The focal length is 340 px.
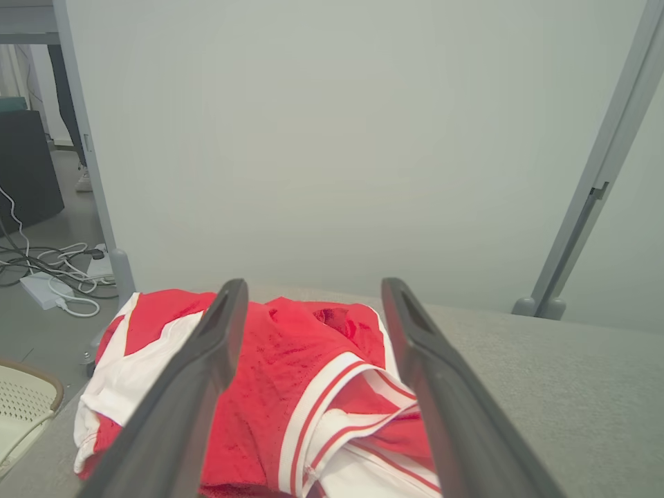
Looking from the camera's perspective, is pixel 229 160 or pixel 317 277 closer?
pixel 229 160

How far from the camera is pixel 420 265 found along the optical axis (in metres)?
0.714

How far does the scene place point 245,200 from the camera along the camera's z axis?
26.97 inches

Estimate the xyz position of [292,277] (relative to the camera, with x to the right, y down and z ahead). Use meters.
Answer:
(-0.086, 0.064, 0.748)

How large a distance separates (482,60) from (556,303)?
20.61 inches

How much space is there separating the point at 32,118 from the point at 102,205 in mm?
1193

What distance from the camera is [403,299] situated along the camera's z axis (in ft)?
0.312

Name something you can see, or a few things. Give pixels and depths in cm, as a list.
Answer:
- garment (286, 381): 21.5 cm

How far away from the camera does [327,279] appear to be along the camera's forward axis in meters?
0.745

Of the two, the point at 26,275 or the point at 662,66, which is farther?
the point at 26,275

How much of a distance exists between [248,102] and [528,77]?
475mm

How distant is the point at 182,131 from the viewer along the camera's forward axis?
0.640 meters

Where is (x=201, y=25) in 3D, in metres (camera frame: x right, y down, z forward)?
(-0.218, -0.374, 0.565)

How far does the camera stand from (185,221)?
2.353 ft

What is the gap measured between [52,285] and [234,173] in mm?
924

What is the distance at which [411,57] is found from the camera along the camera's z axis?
1.856 ft

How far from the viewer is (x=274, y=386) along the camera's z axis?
0.708ft

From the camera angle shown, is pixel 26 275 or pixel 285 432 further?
pixel 26 275
